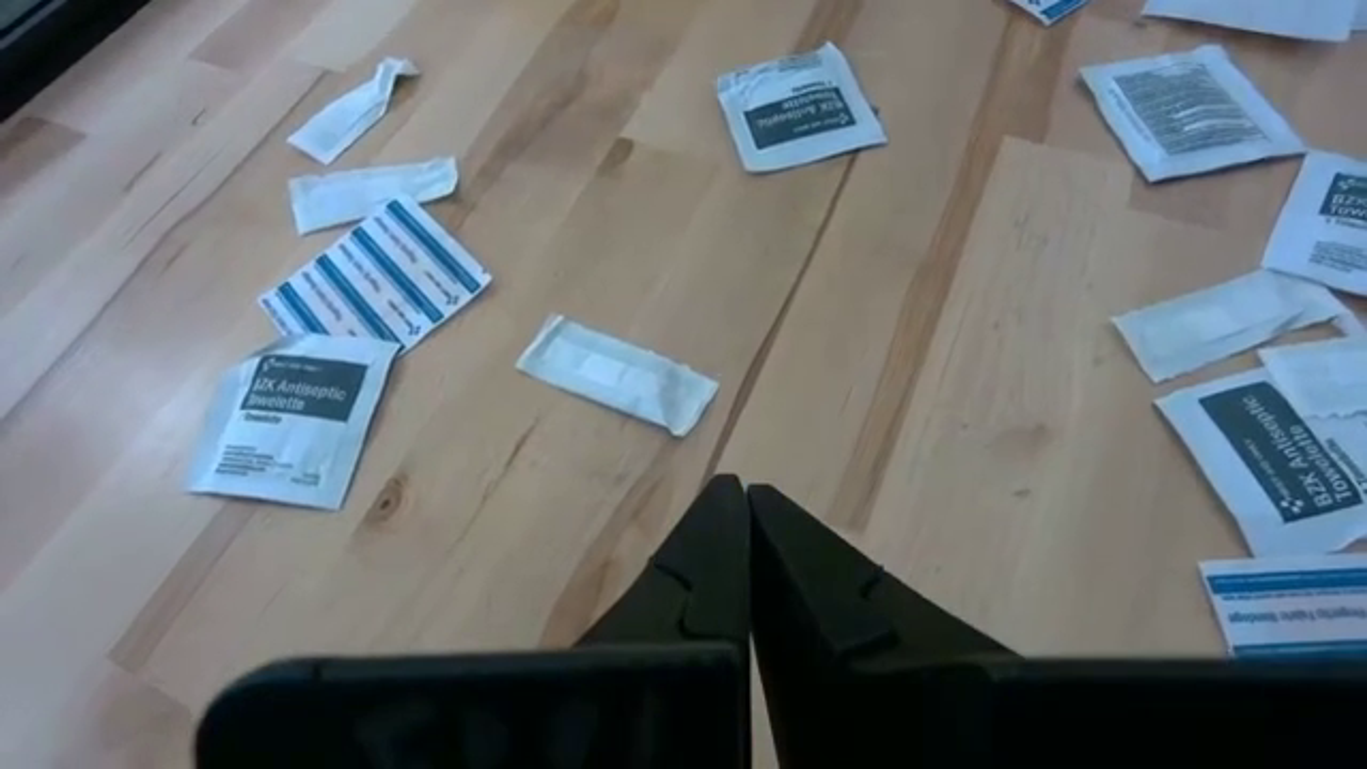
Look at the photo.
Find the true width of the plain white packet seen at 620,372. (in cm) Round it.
roughly 2 cm
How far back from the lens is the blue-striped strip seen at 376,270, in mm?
roughly 239 mm
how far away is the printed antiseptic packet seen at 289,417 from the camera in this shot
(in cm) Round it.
roughly 21 cm
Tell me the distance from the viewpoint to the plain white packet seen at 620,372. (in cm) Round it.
roughly 21 cm
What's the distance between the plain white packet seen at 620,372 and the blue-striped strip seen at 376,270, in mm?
roughly 99 mm
